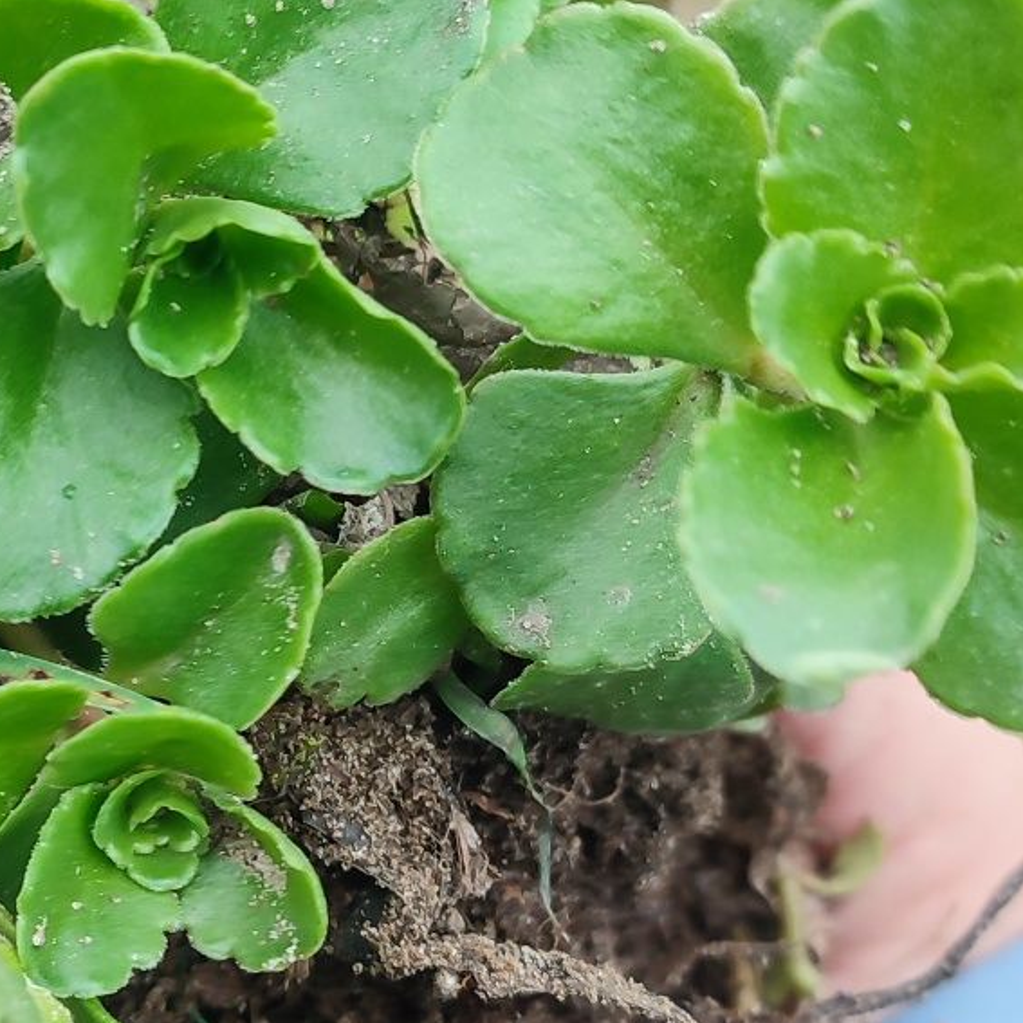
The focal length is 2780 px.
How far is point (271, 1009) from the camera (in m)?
0.243
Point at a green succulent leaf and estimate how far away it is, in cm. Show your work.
Location: (605, 186)
Endpoints: (504, 56), (738, 363)
Size in the image = sqrt((738 - 504)^2 + (363 - 56)^2) = 386 px
Actual size: about 2.8 cm
Depth = focal length * actual size / size in the image = 2780 * 2.8 / 386 = 20.2 cm
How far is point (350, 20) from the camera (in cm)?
21.2
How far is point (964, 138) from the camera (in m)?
0.198
